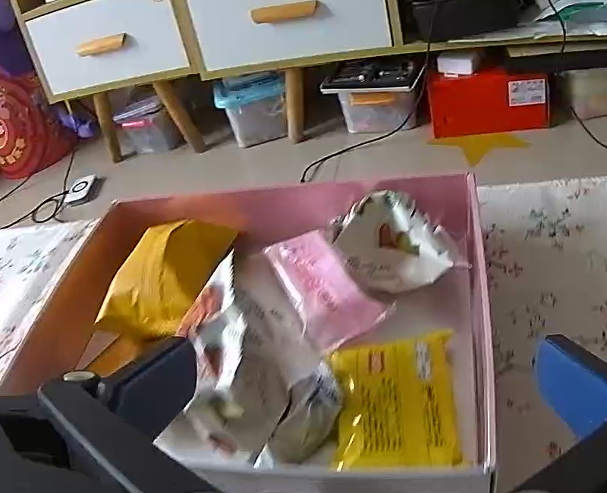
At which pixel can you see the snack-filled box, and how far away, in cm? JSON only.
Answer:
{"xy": [482, 303], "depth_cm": 25.1}

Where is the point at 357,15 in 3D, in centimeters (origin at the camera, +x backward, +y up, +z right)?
(-93.4, 40.5, 9.0)

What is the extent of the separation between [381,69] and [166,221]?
0.747 m

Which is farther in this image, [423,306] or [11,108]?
[11,108]

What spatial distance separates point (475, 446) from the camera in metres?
0.229

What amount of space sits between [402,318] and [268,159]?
87.2cm

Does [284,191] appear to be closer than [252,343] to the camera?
No

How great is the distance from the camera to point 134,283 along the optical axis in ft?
1.025

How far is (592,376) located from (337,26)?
95.3 centimetres

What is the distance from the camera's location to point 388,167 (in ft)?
3.380

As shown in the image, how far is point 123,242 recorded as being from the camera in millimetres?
399

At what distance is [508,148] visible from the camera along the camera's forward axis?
982 mm

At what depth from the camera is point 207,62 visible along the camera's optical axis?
3.443ft

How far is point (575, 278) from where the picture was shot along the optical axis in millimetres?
304

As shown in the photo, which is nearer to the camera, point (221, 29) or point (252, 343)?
point (252, 343)

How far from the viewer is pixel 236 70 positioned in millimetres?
1051

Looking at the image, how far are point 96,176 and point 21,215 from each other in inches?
8.29

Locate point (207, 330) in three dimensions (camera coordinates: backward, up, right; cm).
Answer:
(-23.1, -3.5, -4.0)
